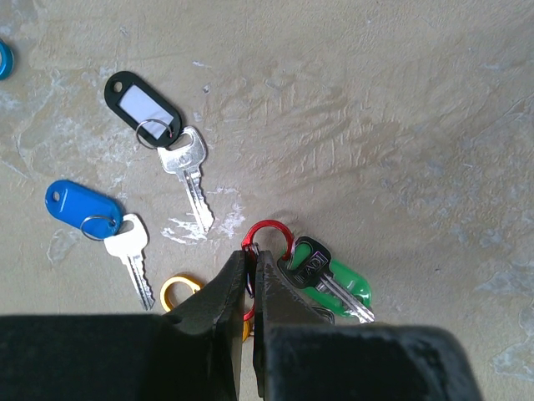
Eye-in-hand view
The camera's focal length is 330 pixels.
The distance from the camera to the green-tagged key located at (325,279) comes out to 156 mm.
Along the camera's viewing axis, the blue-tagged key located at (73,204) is 176 mm out.
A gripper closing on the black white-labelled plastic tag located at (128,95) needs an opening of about 22 mm.
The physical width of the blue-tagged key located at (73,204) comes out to 23 mm.
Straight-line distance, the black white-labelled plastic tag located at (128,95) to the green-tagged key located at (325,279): 135 mm.
